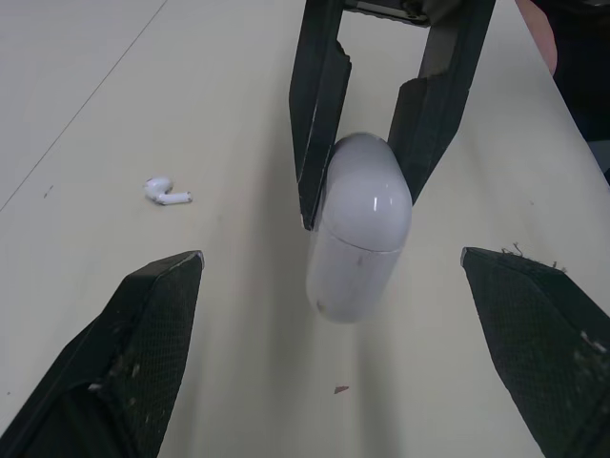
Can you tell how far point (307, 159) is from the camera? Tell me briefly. Somewhere near 98 millimeters.
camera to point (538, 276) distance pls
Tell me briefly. 74 millimeters from the camera.
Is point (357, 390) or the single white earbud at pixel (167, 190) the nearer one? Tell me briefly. Point (357, 390).
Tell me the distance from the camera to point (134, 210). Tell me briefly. Somewhere near 222 millimeters.
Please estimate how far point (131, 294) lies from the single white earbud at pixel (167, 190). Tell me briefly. About 172 millimeters.
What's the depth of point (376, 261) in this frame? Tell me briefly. Around 82 millimeters.
